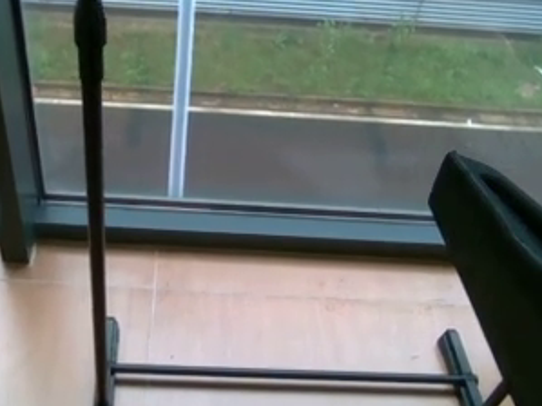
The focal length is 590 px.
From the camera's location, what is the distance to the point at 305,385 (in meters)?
1.264

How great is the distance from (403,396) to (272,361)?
275 mm

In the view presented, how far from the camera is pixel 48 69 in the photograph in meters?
1.229

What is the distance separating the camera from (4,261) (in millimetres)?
1374

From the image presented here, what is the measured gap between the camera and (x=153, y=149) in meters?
1.406

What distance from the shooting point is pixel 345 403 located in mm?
1248

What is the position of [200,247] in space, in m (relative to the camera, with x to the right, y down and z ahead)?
(-0.184, 0.113, 1.500)

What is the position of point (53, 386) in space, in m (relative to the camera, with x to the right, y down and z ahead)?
(-0.447, 0.380, 1.163)

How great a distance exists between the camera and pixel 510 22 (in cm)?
125.3

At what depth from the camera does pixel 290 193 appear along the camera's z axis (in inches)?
60.58

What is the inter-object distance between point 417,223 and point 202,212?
0.561m

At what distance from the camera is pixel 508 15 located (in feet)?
4.080

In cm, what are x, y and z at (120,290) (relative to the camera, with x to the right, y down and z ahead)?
(-35.8, 20.9, 136.8)

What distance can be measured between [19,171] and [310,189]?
0.715m

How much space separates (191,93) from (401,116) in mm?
477

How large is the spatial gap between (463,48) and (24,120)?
93.2cm

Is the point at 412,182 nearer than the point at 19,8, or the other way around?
the point at 19,8

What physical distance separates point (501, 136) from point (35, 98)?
1072mm

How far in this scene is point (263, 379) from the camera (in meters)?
1.256
